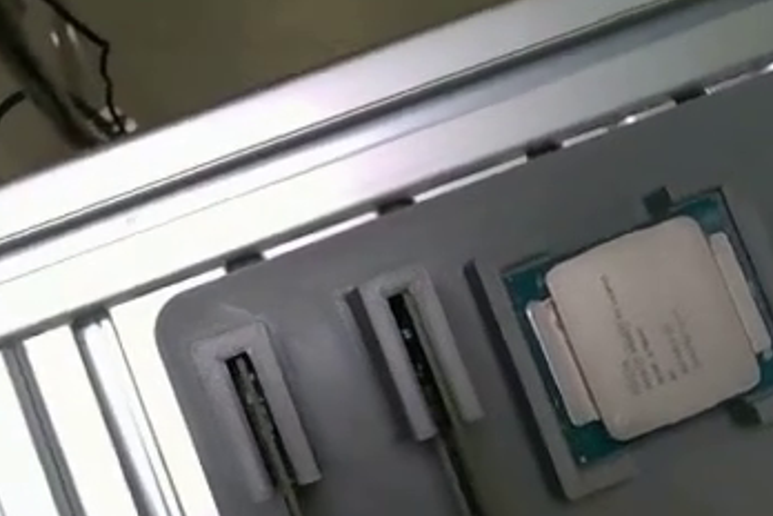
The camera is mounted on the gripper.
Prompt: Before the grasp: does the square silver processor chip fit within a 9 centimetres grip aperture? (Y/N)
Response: Y.

